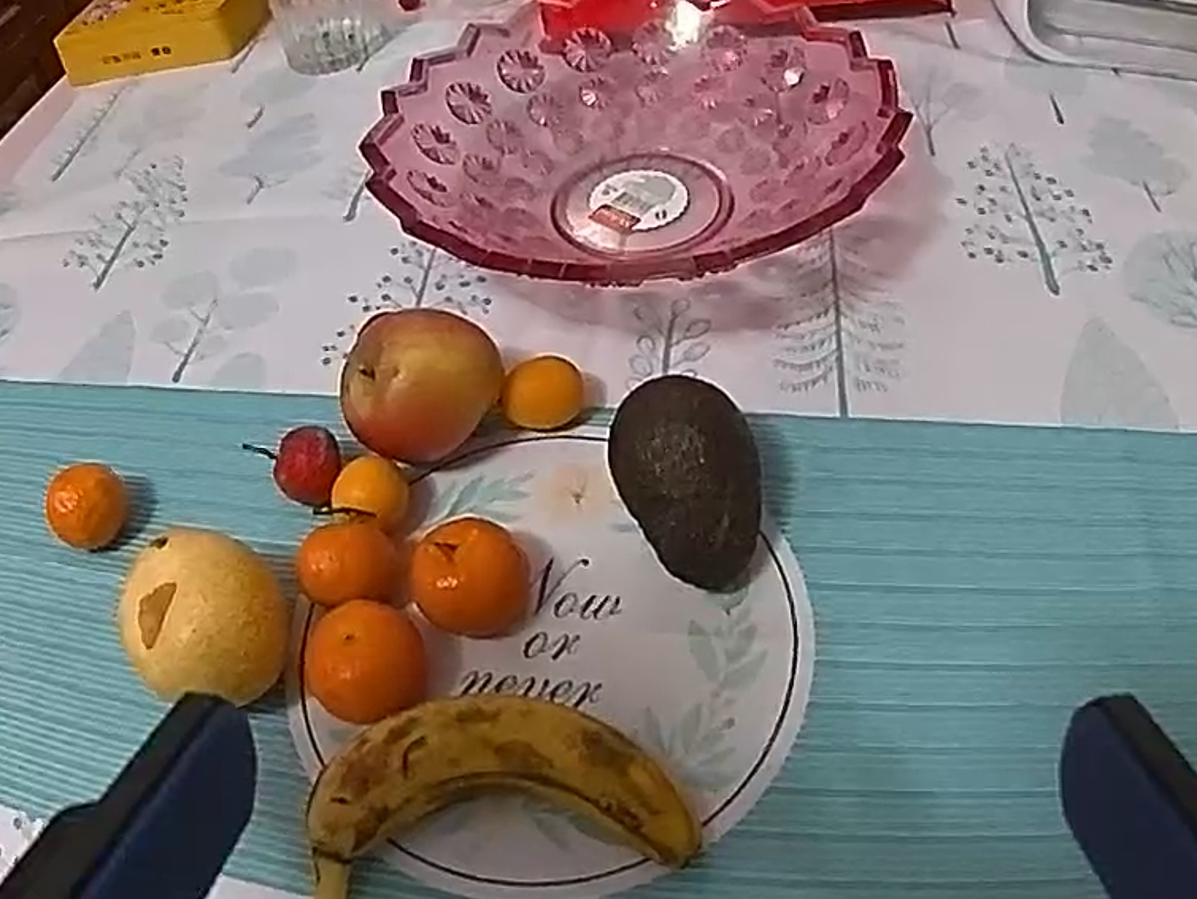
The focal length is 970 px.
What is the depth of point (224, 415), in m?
0.45
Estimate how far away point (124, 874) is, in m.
0.08
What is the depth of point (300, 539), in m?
0.40
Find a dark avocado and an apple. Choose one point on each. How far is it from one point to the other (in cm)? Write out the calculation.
Dark avocado: at (685, 461), depth ≈ 35.3 cm
Apple: at (419, 389), depth ≈ 37.5 cm
Gap across the image ≈ 10.7 cm
Depth gap = 37.5 - 35.3 = 2.2 cm
Total distance = √(gap across the image² + depth gap²) = √(10.7² + 2.2²) = 10.9 cm
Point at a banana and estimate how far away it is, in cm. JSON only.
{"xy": [437, 755], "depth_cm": 30.5}
